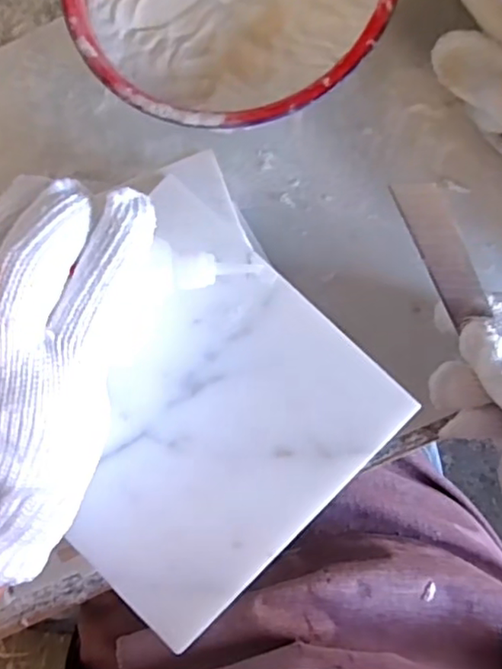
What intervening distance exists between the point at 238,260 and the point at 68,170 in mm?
142

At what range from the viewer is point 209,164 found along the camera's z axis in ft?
0.92

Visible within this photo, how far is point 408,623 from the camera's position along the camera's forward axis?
373 millimetres

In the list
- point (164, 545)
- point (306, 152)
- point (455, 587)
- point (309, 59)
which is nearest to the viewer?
point (164, 545)

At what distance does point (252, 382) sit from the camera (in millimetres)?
261

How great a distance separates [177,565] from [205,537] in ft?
0.06

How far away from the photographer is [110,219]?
0.723 feet

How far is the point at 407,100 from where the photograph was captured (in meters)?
0.34

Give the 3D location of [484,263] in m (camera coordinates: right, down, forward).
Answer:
(0.127, -0.038, 0.327)

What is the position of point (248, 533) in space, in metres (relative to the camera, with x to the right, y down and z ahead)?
(-0.001, 0.088, 0.255)

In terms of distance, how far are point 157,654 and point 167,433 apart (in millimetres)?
168

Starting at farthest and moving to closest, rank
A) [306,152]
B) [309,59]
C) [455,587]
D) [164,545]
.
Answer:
[455,587] > [306,152] > [309,59] > [164,545]

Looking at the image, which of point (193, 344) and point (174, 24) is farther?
point (174, 24)

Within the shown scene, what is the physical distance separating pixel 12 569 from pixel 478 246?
0.28 m

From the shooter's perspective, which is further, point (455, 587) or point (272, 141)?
point (455, 587)

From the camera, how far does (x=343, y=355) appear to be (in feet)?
0.85

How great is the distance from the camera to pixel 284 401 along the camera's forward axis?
0.854 ft

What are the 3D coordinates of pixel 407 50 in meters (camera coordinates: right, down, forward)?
(0.087, -0.157, 0.337)

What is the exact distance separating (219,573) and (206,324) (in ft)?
0.36

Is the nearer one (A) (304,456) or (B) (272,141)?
(A) (304,456)

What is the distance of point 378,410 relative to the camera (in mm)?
256

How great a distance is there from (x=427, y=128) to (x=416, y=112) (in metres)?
0.01

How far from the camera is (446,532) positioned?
426 mm
